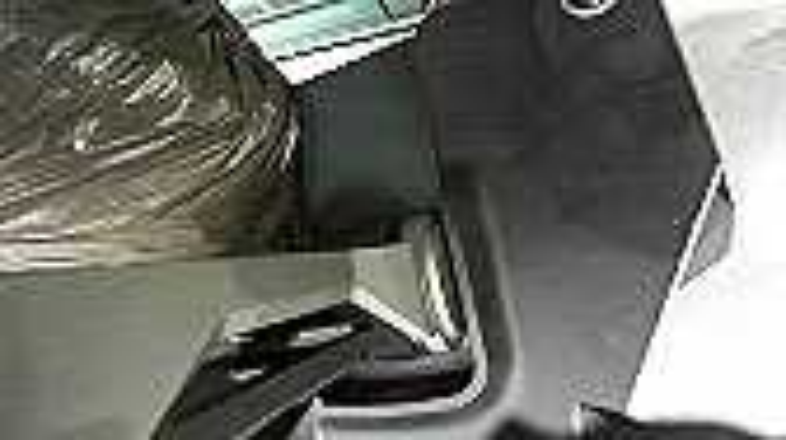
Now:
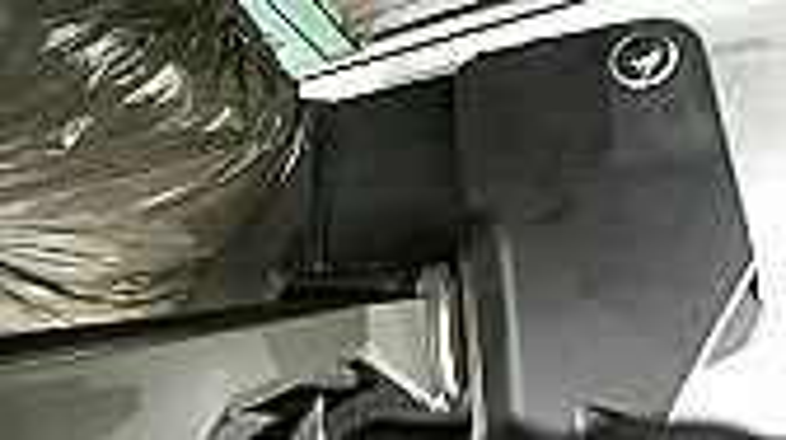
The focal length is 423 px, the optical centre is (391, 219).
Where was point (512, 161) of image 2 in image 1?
[479, 106]
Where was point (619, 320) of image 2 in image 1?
[602, 242]
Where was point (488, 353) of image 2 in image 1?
[481, 293]
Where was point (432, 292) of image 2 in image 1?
[417, 241]
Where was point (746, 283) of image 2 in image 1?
[714, 185]
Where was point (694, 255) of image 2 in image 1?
[664, 167]
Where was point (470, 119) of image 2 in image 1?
[433, 72]
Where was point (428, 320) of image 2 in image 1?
[416, 266]
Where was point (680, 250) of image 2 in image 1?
[650, 165]
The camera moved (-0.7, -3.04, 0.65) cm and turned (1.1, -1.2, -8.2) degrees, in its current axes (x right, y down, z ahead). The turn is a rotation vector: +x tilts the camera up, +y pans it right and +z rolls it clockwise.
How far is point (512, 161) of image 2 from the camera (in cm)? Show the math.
In image 1: (479, 106)
Lens distortion: small
Without the rotation = (479, 106) rotated by (-1.1, 1.2, 8.2) degrees = (503, 128)
Disparity in y = 128 - 161 = -33 px
Pixels from centre = 128 - 219 = -91 px
Depth = (focal length · move down - pixels from centre · move ahead) / disparity = (423 · (-3.04) - (-91) · 0.65) / (-33) = (-1285.92 - (-59.15)) / (-33) = -1226.77 / (-33) = 37.2 cm
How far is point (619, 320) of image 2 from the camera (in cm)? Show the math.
In image 1: (602, 242)
Lens distortion: small
Without the rotation = (602, 242) rotated by (-1.1, 1.2, 8.2) degrees = (607, 281)
Disparity in y = 281 - 320 = -39 px
Pixels from centre = 281 - 219 = 62 px
Depth = (focal length · move down - pixels from centre · move ahead) / disparity = (423 · (-3.04) - 62 · 0.65) / (-39) = (-1285.92 - 40.3) / (-39) = -1326.22 / (-39) = 34.0 cm
